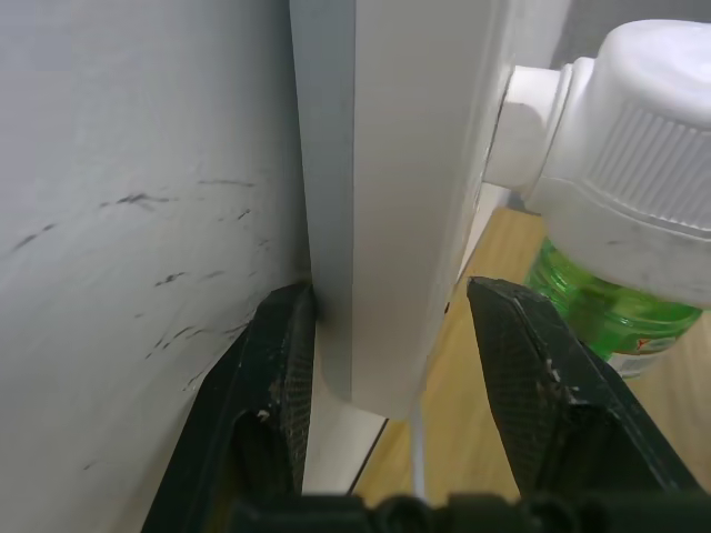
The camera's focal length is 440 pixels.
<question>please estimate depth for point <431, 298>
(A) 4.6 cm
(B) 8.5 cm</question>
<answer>(B) 8.5 cm</answer>
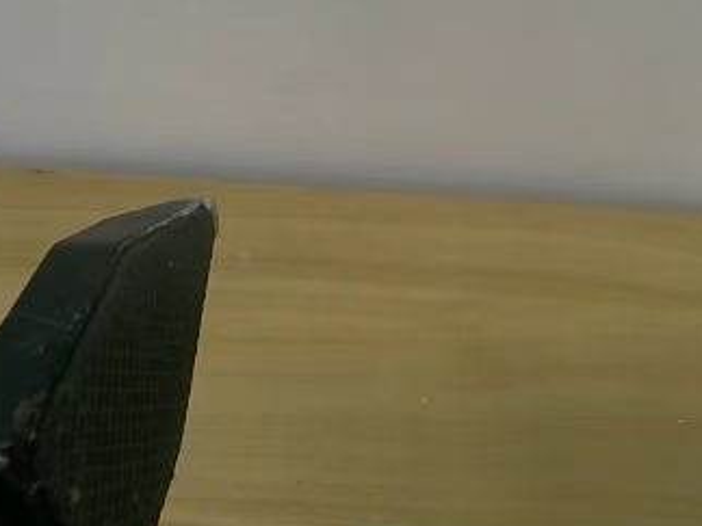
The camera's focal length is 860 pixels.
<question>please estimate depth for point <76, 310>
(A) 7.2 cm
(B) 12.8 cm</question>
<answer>(A) 7.2 cm</answer>
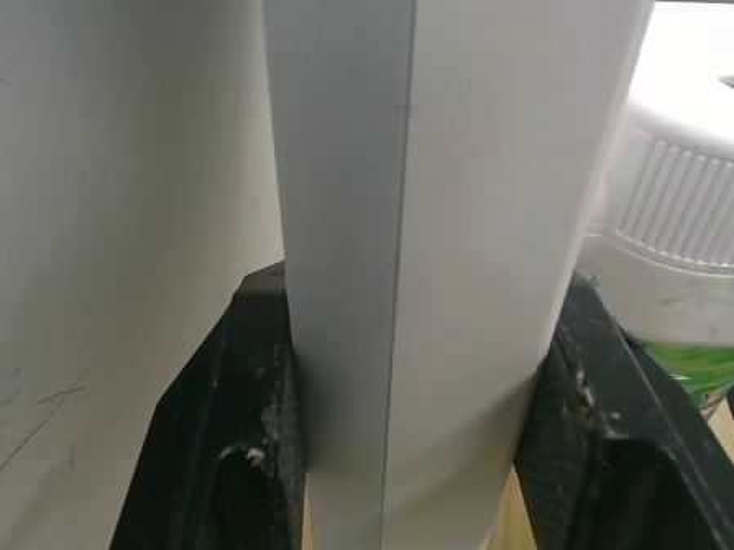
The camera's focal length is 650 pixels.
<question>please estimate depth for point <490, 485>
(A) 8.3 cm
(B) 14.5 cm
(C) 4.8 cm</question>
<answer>(A) 8.3 cm</answer>
